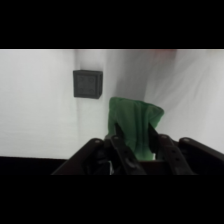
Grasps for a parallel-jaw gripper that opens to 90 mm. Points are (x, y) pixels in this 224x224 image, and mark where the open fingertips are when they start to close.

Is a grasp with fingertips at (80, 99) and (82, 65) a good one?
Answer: Yes

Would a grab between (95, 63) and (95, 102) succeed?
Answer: Yes

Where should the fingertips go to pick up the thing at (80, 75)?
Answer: [[89, 101], [93, 65]]

